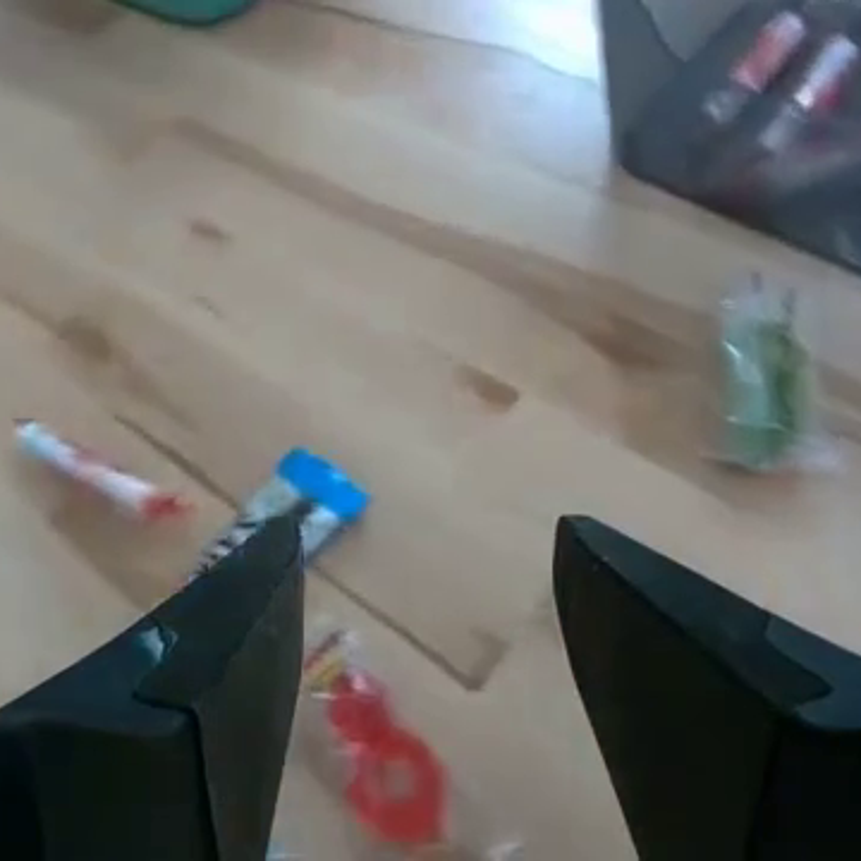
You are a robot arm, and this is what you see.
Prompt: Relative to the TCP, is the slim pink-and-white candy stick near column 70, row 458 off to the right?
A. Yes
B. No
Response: B. No

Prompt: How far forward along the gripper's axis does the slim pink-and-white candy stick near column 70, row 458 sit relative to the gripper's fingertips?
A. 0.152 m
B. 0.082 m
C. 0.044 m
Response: A. 0.152 m

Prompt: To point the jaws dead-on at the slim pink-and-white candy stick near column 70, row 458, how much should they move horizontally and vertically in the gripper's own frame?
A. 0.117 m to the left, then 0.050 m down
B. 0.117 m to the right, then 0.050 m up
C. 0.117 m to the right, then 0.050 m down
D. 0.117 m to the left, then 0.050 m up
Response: A. 0.117 m to the left, then 0.050 m down

